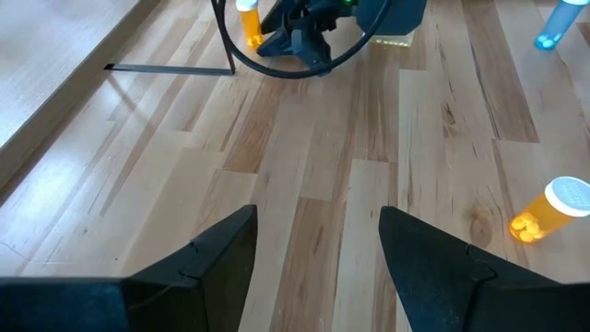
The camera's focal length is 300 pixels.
Which direction, right or left, is a sideways-moving arm going if it passes over the white cap at (566, 189) before the yellowish bottle at (251, 18)?
[A] left [B] right
[A]
Suppose the image is mirrored top-to-bottom; is the white cap at (566, 189) then positioned higher in it than the yellowish bottle at (251, 18)?
[A] no [B] yes
[B]
Would a small rightward step of the gripper, as seen by the wrist camera, shrink its side-to-side gap to the yellowish bottle at (251, 18)?
[A] no [B] yes
[A]
To line up the gripper with the blue bottle at (556, 29), which way, right or left, should the gripper be moved in the camera's view?
[A] right [B] left
[A]
If a lamp at the camera lit two equally pale objects, which would get more light, the white cap at (566, 189) or the yellowish bottle at (251, 18)?
[A] the yellowish bottle [B] the white cap
[B]
